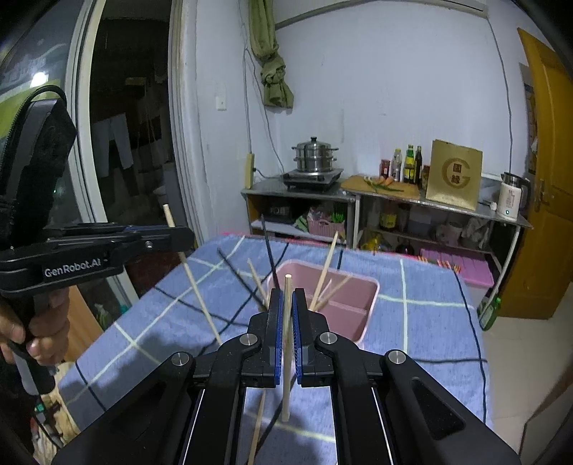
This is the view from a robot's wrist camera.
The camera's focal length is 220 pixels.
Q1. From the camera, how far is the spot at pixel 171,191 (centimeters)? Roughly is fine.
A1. 177cm

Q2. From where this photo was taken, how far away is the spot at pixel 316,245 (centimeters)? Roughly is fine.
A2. 63cm

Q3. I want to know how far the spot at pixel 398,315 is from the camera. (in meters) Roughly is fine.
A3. 0.38m

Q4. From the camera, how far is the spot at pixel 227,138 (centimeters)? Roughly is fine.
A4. 120cm

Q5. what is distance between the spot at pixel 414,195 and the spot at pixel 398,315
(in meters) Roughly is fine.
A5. 0.87m

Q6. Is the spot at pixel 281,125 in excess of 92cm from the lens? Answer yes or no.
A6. yes

